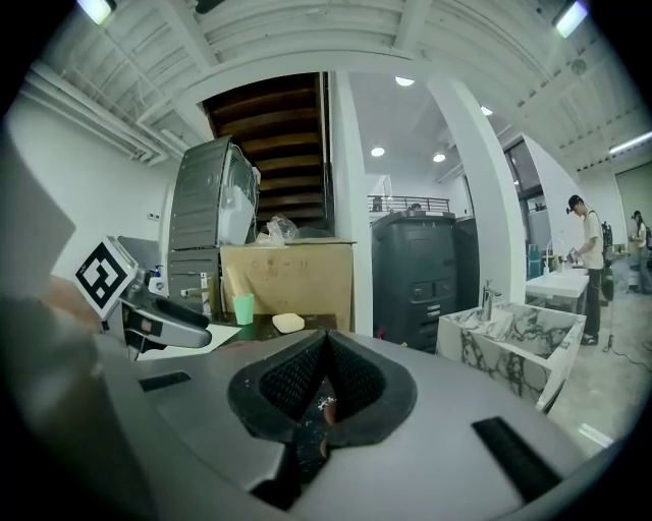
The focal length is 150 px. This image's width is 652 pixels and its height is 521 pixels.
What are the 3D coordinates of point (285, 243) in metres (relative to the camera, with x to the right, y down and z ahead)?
(-0.142, -0.038, 0.519)

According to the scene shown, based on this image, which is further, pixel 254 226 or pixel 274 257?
pixel 254 226

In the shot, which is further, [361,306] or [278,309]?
[361,306]

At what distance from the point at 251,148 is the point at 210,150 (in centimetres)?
82.1

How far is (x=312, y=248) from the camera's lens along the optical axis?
518 millimetres

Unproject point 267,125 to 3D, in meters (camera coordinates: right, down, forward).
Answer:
(-0.653, -1.421, 1.332)

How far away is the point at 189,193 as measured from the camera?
2.720 feet

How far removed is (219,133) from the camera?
1290mm

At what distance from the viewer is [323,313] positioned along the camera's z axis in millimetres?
551

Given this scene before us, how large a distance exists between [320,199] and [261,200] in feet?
3.036

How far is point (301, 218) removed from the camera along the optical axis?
8.017 ft

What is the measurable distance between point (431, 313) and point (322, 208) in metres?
2.036

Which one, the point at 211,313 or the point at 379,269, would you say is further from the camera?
the point at 379,269

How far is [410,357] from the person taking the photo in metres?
0.063

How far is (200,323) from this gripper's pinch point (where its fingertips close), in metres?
0.236

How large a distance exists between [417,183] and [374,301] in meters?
5.809

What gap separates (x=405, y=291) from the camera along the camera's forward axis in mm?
826

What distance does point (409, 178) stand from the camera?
496.4 cm

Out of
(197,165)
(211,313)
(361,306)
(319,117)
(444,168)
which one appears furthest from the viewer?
(444,168)

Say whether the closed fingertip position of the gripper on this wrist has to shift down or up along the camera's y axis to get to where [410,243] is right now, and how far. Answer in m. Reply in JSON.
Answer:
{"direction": "up", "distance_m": 0.118}

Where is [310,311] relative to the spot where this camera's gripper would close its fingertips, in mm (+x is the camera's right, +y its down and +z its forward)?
(-55, 161, 442)

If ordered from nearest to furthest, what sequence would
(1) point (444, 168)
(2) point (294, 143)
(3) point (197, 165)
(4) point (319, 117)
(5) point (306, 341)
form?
(5) point (306, 341) < (3) point (197, 165) < (4) point (319, 117) < (2) point (294, 143) < (1) point (444, 168)

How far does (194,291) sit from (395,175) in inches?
243.80

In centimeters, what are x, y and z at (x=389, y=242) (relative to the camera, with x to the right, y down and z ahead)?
(39.6, -7.5, 92.6)

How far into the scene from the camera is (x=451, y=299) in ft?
2.690

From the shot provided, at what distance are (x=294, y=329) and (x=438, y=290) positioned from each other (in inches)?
34.93

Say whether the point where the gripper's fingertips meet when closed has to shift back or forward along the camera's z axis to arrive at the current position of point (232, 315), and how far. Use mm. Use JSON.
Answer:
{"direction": "forward", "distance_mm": 416}
